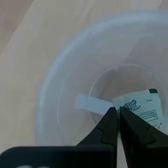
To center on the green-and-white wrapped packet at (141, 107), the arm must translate right.
